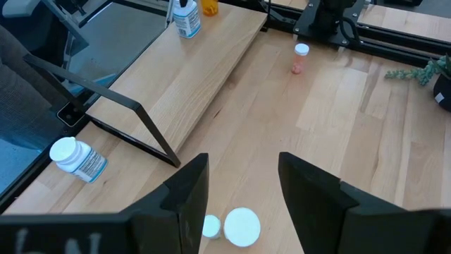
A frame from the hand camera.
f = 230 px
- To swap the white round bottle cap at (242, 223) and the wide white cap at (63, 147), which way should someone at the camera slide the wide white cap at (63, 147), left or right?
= right
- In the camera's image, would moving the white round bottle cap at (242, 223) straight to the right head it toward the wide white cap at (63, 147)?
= no
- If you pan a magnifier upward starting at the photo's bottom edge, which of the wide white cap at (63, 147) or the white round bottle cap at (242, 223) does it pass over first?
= the white round bottle cap
